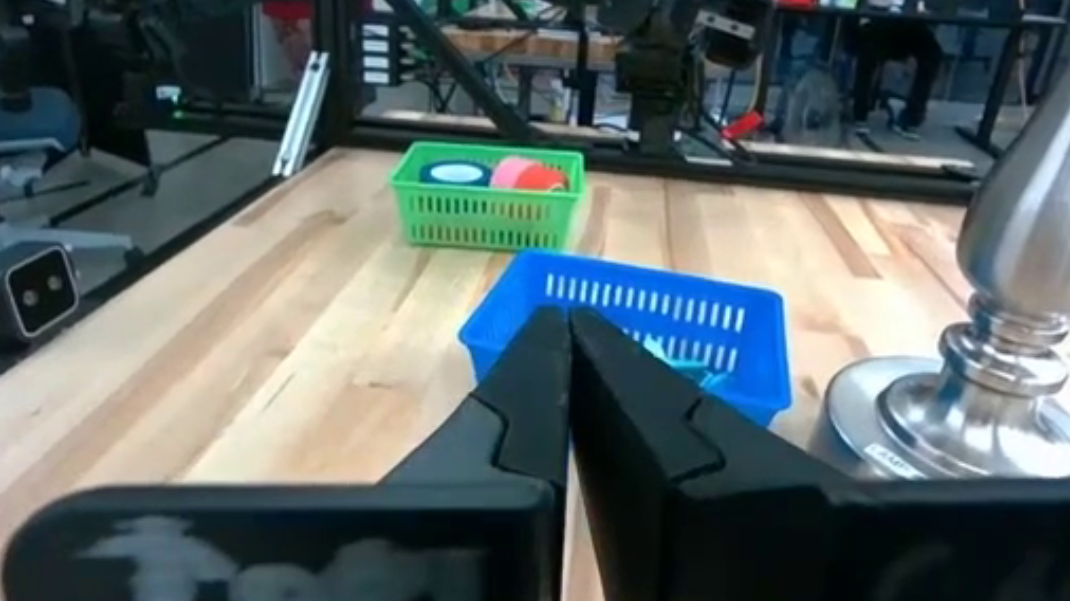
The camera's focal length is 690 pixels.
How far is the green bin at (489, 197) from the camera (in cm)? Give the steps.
Physical size: about 14.8 cm
Opposite edges: (393, 191), (579, 203)
Size in the image = sqrt((579 - 393)^2 + (203 - 191)^2) = 186 px
Distance = focal length * physical size / size in the image = 690 * 14.8 / 186 = 54.9 cm
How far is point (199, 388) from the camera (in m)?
0.378
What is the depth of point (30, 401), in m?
0.365
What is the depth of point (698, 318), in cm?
40.1
